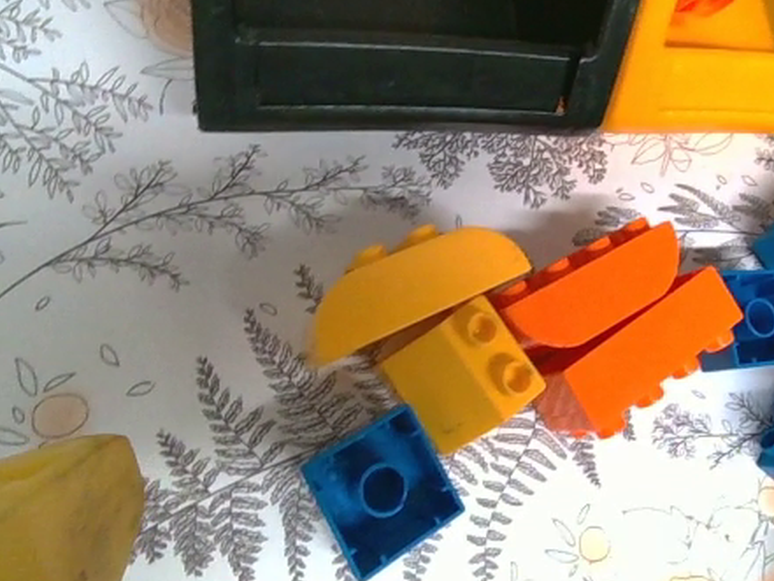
### Measured against the red-orange wedge, does the overturned blue square sit left or right in the frame?
A. right
B. left
B. left

### Moving the curved yellow shell horizontally to reach the red-orange wedge: right or left?
A. left
B. right
B. right

### For the red-orange wedge, the stationary target, which direction must the two-stud yellow cube at 469,378 be moved horizontally in the image?
A. right
B. left
A. right

### Vertically in the image, from the two-stud yellow cube at 469,378 to the red-orange wedge: up or down?
A. up
B. down
A. up

### Is the overturned blue square wider than 5.1 cm in width?
A. Yes
B. No
B. No

### Would the gripper, opening to 5 cm, be too small for the curved yellow shell?
A. Yes
B. No
B. No

### Is the two-stud yellow cube at 469,378 narrow enough to be grasped by fingers that can open only to 5.5 cm?
A. Yes
B. No
A. Yes

